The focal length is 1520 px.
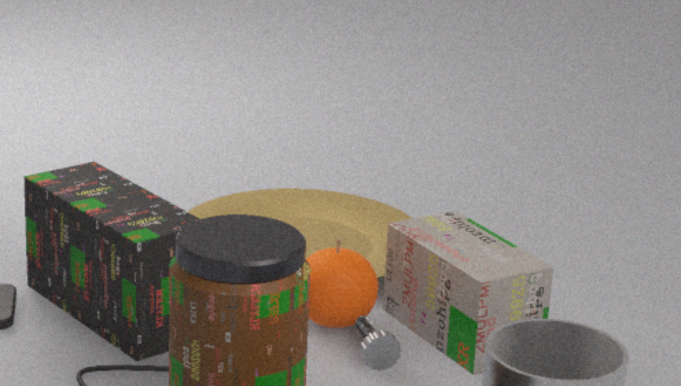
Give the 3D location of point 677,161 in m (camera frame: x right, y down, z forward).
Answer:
(0.345, -0.032, 1.576)

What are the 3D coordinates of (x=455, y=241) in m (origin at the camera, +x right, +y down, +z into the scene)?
(0.086, 0.036, 1.150)

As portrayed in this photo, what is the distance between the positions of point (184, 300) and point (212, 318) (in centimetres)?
2.2

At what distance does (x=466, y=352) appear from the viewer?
111.2 cm

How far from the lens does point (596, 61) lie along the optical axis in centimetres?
192.3

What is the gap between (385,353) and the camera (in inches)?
43.47

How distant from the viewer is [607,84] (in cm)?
182.8

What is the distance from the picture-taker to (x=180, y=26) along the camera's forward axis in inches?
78.52

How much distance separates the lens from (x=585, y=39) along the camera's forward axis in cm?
202.2

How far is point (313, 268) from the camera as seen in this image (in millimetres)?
1149

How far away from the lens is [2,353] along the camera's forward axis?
1.104 m
